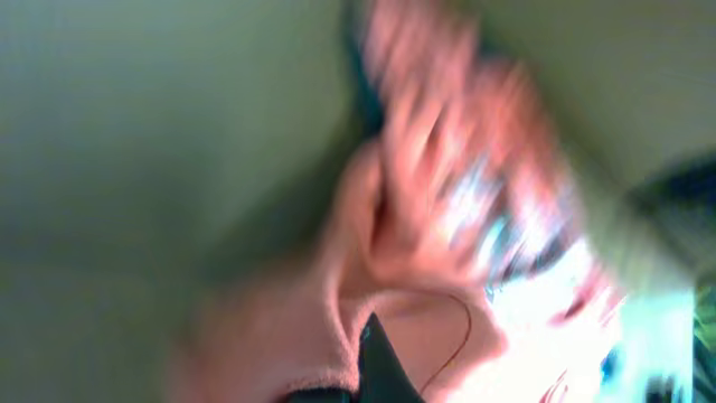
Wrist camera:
Question: How far is the spot at (x=137, y=346) from me, looking through this camera?
Answer: approx. 0.202 m

Question: What's the spatial distance between the spot at (x=176, y=329) and the spot at (x=68, y=133)?
Answer: approx. 0.151 m

Question: Need the closer of the spot at (x=68, y=133) and the spot at (x=159, y=39) to the camera.
Answer: the spot at (x=68, y=133)

Question: How much extra distance from the camera does the spot at (x=321, y=146) have compared with the spot at (x=176, y=329)?
Answer: approx. 0.132 m

Question: how far is the spot at (x=321, y=146) from the spot at (x=137, y=346) in real life
Answer: approx. 0.217 m

